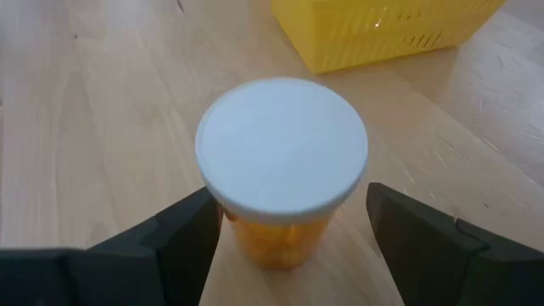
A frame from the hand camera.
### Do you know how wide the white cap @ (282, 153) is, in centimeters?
4.3 centimeters

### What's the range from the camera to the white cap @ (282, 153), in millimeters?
71 millimeters

